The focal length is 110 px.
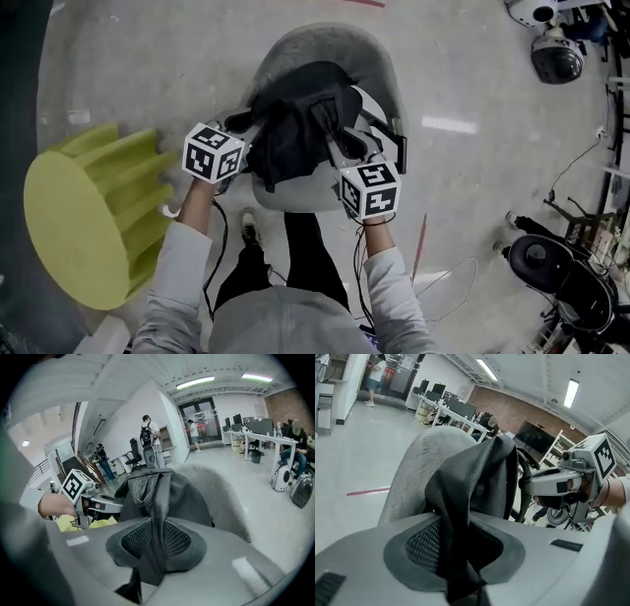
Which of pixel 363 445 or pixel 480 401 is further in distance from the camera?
pixel 480 401

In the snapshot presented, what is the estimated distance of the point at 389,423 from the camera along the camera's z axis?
1649 mm

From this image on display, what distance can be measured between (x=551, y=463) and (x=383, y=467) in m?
4.08

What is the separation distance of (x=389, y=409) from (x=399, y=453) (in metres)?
2.48

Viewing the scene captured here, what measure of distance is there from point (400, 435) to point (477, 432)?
1.67 meters

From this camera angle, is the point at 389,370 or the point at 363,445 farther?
the point at 389,370

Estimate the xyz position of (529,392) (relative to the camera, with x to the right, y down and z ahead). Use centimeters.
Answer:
(240.0, -320.7, 313.7)

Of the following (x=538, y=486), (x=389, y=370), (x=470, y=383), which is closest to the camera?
(x=538, y=486)

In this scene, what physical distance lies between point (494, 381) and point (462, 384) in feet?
5.12

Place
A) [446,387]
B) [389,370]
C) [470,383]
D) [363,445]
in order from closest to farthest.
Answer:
[363,445] < [389,370] < [446,387] < [470,383]

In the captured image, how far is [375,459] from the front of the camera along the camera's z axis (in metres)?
0.94

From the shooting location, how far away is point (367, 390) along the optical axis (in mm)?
1631

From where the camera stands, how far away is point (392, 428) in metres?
1.61

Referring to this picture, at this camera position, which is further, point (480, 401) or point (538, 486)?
point (480, 401)

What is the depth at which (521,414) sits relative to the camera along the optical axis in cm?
365.0

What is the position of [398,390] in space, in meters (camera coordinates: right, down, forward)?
(-2.620, -3.199, 2.433)

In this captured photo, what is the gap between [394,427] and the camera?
1654 mm

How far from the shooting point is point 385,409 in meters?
2.10

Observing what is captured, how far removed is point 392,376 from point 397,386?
16.39 inches

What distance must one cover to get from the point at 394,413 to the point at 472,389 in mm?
4222

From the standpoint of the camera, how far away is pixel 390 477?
93.3cm

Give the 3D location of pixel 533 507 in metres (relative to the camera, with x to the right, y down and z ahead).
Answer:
(1.253, 0.594, 2.142)

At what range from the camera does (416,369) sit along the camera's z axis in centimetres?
223.3
